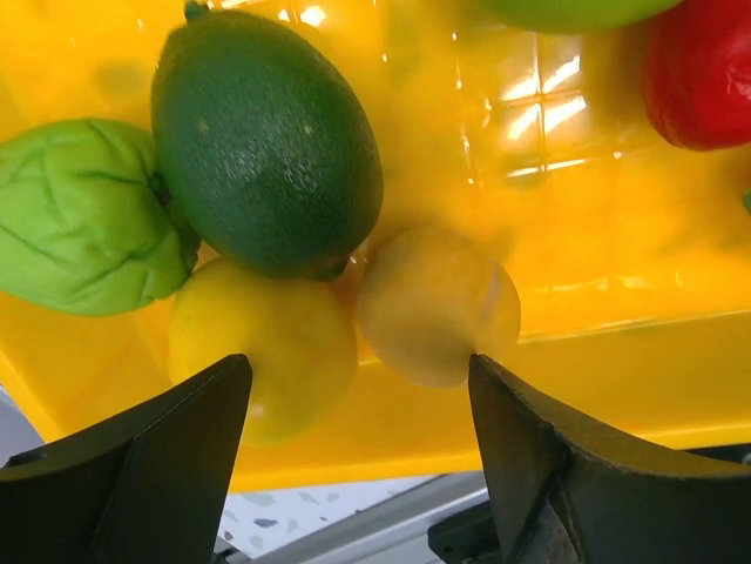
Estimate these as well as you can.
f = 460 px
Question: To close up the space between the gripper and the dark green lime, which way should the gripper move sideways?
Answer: left

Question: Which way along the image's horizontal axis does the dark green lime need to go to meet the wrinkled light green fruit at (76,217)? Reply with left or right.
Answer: left

